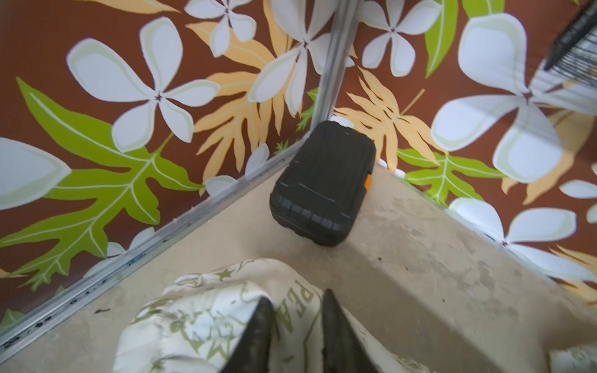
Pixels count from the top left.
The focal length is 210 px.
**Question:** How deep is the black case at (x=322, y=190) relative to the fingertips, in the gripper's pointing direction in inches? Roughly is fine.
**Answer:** 9 inches

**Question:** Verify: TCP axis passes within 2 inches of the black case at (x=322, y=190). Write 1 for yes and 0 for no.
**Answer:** 0

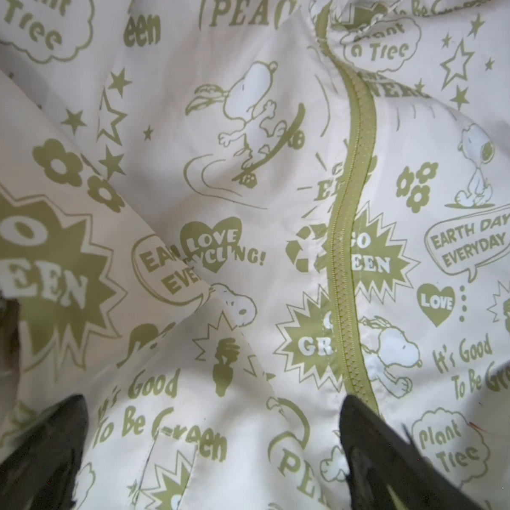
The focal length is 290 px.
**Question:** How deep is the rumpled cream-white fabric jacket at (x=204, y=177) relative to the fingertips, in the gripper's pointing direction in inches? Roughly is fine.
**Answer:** 4 inches

